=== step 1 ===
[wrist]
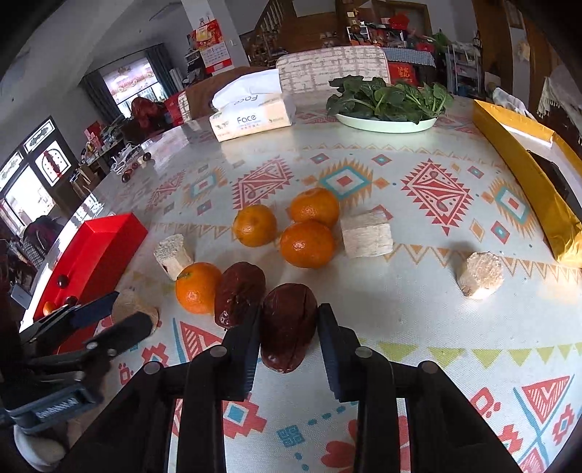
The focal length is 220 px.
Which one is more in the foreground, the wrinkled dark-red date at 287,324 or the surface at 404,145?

Should be the wrinkled dark-red date at 287,324.

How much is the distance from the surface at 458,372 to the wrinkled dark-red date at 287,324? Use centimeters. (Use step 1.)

Approximately 10.1 cm.

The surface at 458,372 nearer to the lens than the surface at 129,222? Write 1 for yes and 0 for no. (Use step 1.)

1

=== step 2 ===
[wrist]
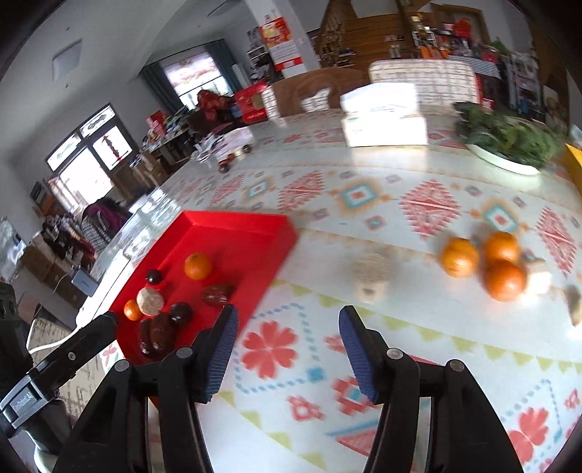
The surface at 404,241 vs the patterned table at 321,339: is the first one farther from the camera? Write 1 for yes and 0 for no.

1

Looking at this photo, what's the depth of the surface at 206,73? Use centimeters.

Close to 452.7 cm.

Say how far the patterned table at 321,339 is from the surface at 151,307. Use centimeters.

It comes to 22.3 cm.

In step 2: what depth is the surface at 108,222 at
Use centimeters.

Its depth is about 95.9 cm.

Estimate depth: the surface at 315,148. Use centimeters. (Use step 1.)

About 25.8 cm.

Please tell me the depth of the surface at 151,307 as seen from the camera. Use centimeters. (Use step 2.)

It's roughly 25.1 cm from the lens.

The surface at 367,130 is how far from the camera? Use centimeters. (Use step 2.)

It's roughly 31.4 cm from the lens.

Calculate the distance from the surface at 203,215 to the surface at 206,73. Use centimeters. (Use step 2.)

Straight line: 685.9 cm.

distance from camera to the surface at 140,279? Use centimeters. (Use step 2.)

31.0 cm or so.

